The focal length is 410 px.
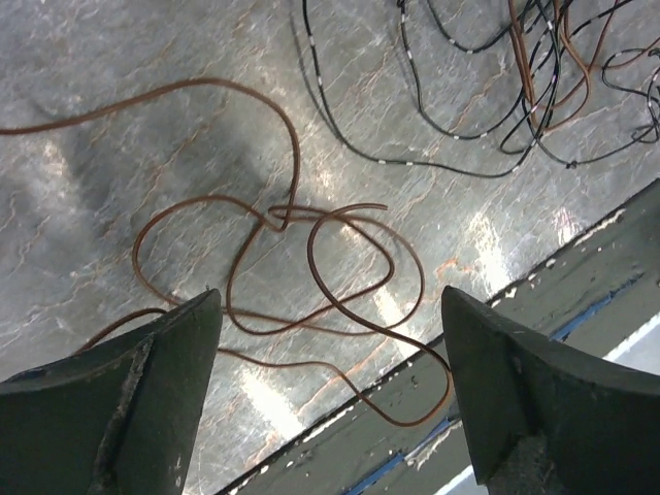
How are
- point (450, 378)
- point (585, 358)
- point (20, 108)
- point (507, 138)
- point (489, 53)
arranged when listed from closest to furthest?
point (585, 358) → point (20, 108) → point (489, 53) → point (507, 138) → point (450, 378)

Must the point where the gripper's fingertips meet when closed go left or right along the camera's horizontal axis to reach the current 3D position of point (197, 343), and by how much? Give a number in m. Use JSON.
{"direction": "left", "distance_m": 0.040}

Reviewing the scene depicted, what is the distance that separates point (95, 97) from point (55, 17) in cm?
2.3

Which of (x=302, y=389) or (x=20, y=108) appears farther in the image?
(x=302, y=389)

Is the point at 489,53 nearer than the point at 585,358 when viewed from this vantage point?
No

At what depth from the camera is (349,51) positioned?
0.154 metres

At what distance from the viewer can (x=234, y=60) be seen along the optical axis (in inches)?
5.51

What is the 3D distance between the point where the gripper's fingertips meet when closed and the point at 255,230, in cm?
4.3

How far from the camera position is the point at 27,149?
0.126 metres

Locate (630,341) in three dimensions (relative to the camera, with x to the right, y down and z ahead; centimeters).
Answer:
(22.5, 7.1, 30.6)

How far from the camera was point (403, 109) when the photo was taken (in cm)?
17.1

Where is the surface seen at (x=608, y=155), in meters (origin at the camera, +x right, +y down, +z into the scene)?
(0.157, -0.054, 0.231)

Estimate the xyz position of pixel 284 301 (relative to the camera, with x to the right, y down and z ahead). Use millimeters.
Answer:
(-23, 24, 181)

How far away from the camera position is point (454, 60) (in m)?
0.172

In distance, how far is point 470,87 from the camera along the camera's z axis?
0.180m

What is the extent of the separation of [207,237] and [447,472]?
0.755 feet

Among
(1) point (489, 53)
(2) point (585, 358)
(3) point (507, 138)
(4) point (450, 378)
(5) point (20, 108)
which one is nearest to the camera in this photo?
(2) point (585, 358)

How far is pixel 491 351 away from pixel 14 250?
15.3 centimetres

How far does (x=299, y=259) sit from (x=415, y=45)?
10.0 centimetres

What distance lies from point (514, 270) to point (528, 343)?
15.3 cm

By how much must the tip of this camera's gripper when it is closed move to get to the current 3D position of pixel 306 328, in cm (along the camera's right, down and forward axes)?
(-1.2, 1.8, 4.2)

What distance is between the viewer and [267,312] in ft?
0.591

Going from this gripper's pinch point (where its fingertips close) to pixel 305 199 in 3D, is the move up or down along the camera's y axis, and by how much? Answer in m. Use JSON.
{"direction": "up", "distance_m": 0.040}

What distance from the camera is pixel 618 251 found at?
26.4 cm

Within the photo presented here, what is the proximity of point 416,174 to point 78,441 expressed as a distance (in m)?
0.157

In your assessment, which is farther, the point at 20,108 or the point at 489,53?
the point at 489,53

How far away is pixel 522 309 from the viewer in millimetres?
247
